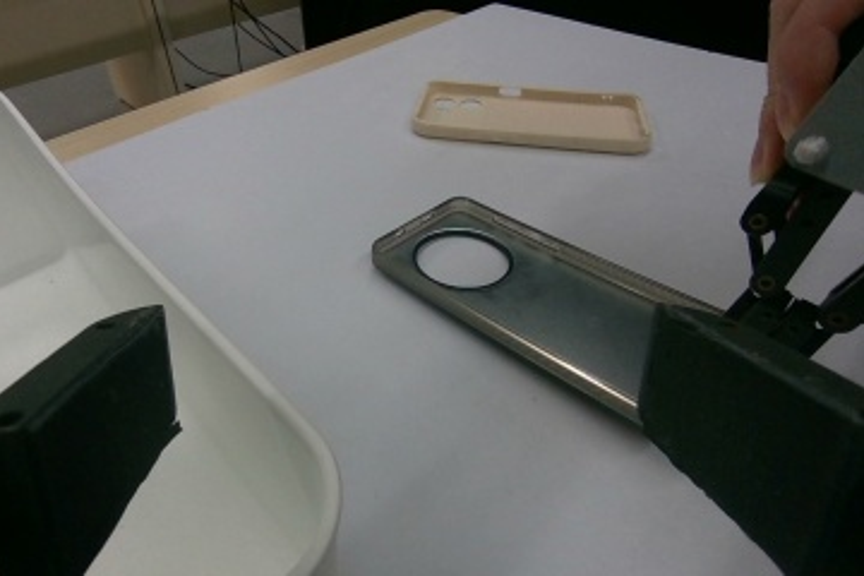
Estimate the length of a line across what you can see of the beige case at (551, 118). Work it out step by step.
Actual size ≈ 17.1 cm
Edge pixels: (419, 109), (649, 125)
Size in pixels = √((649 - 419)² + (125 - 109)²) = 231 px
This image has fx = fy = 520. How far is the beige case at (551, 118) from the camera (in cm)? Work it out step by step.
Depth = focal length × actual size / size in pixels = 520 × 17.1 / 231 = 38.5 cm
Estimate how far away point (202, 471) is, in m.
0.204
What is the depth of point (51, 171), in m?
0.197
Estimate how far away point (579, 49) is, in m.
0.504
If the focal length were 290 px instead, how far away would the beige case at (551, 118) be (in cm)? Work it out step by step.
Depth = focal length × actual size / size in pixels = 290 × 17.1 / 231 = 21.5 cm
